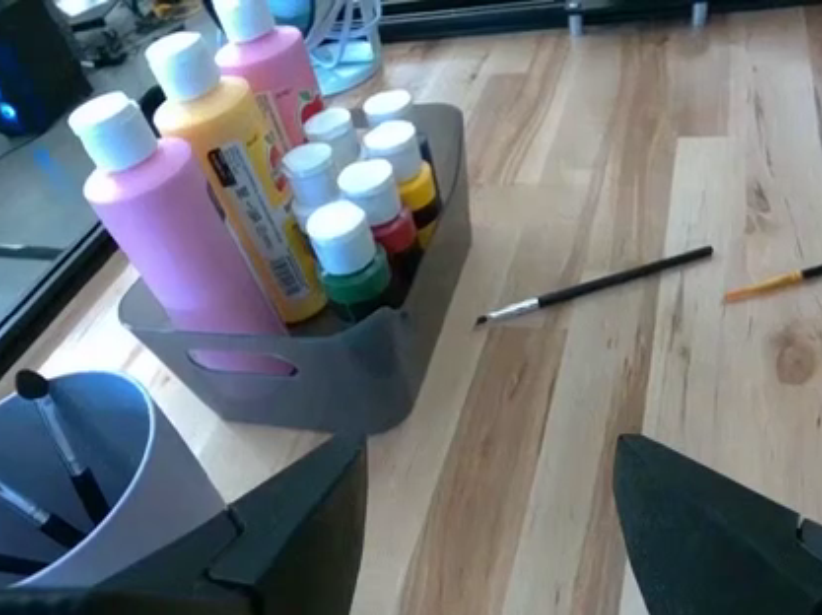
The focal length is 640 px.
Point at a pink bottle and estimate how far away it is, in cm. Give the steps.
Pixel: (148, 198)
Endpoints: (123, 250), (214, 203)
Size in the image = sqrt((214 - 123)^2 + (250 - 203)^2) = 102 px
True size: about 4.5 cm
Distance from the camera = focal length * true size / size in the image = 640 * 4.5 / 102 = 28.2 cm
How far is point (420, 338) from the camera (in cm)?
33.1
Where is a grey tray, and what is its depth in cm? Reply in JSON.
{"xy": [351, 387], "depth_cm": 29.5}
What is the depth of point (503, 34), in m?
0.627
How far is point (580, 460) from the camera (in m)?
0.293
